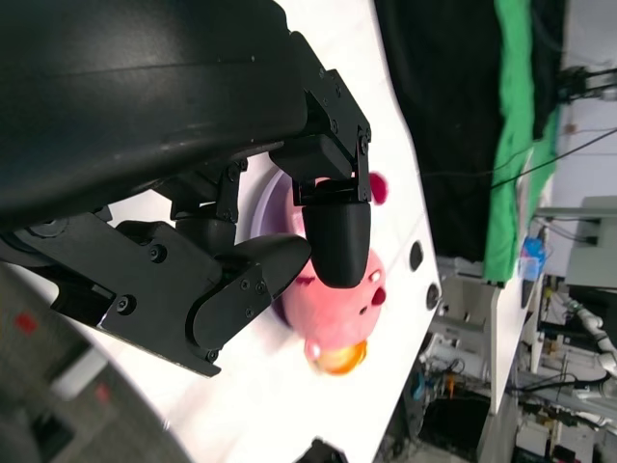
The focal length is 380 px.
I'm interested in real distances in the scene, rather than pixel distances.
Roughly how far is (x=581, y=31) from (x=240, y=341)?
1.838 metres

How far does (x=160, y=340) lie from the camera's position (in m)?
0.085

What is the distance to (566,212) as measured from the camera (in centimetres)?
142.4

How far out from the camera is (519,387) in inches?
96.33

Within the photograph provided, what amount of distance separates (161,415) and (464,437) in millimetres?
2939

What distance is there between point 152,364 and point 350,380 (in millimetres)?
345

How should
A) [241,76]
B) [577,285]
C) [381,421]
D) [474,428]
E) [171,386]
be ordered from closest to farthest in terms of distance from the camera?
1. [241,76]
2. [171,386]
3. [381,421]
4. [577,285]
5. [474,428]

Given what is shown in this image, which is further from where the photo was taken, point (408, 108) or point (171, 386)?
point (408, 108)

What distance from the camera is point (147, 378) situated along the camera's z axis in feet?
0.985

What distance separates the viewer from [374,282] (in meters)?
0.363

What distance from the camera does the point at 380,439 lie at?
2.247 feet

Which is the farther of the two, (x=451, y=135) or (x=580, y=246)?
(x=580, y=246)

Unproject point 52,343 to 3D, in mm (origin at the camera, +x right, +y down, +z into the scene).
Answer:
(-610, 263, 884)

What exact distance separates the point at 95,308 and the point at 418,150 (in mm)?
950

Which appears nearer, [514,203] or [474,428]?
[514,203]

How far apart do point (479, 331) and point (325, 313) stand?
1.250 meters

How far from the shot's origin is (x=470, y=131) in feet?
2.828

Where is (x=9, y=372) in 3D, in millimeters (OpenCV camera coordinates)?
(-661, 307, 822)

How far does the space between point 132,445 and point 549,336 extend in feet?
9.514

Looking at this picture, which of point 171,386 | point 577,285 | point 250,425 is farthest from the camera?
point 577,285

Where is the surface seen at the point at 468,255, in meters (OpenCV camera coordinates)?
(0.428, 0.065, 1.056)

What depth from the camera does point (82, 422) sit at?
945 millimetres

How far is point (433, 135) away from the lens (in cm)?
90.7
